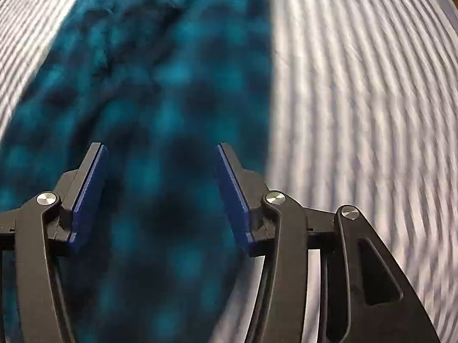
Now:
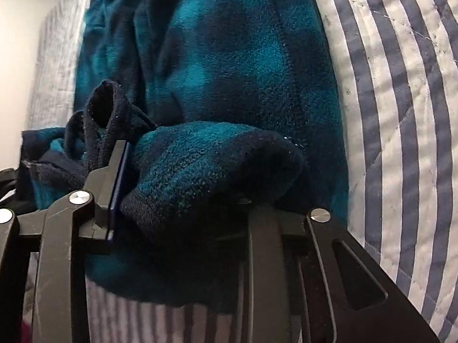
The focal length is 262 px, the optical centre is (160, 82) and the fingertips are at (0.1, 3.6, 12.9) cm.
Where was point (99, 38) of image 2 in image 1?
[102, 17]
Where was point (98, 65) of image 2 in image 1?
[97, 38]
